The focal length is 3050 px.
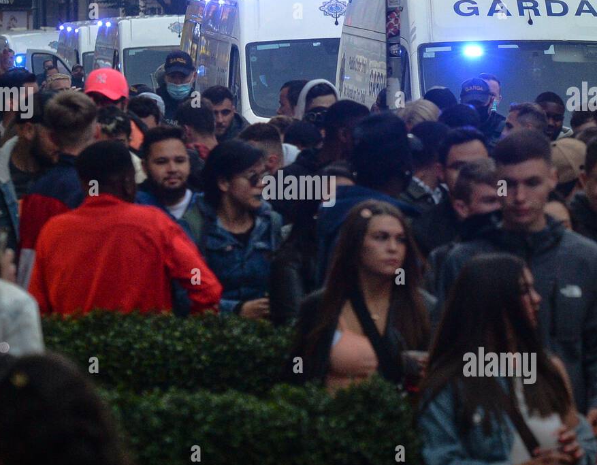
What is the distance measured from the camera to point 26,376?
617cm

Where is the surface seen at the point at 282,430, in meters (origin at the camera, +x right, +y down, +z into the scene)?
(-0.05, 0.62, 9.51)

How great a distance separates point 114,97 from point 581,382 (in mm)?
10279

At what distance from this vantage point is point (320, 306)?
34.7 ft

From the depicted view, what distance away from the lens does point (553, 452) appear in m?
9.25

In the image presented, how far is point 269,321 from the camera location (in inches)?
504

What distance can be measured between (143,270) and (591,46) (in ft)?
49.0

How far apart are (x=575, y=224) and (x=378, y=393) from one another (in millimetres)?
4182

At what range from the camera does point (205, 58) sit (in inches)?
1468

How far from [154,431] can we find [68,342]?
205 cm

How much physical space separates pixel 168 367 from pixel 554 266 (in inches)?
59.1

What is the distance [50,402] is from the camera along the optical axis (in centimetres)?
607

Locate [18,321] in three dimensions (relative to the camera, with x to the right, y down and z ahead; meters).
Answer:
(-0.87, 0.28, 9.53)

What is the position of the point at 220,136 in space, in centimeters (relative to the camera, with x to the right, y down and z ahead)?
(-59, -72, 2295)

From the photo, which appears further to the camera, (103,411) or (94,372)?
(94,372)

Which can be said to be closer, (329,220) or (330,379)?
(330,379)

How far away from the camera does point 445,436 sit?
9.42m

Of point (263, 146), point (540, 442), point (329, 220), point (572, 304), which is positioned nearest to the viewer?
point (540, 442)

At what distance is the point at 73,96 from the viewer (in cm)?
1520

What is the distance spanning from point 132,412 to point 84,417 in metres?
3.54

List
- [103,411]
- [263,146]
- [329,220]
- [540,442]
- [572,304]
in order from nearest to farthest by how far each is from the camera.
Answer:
[103,411], [540,442], [572,304], [329,220], [263,146]

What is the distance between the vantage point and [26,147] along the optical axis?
16.7m

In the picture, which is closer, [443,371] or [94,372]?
[443,371]
